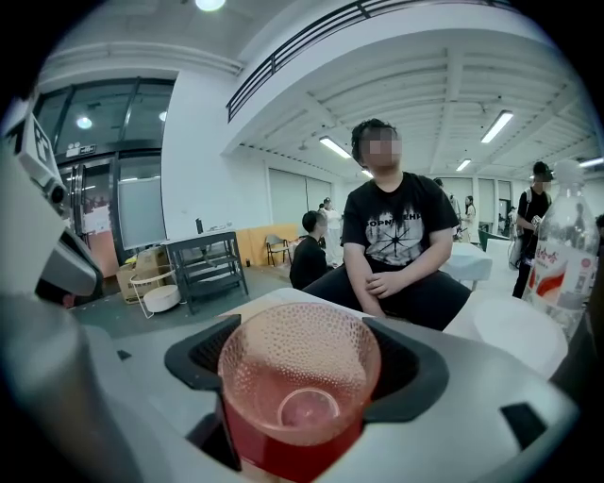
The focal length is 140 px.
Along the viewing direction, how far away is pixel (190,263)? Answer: 157.1 centimetres
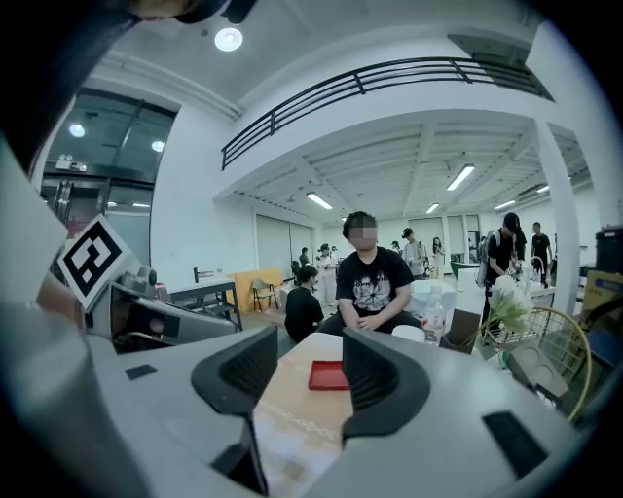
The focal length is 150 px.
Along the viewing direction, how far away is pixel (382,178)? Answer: 290.3 centimetres
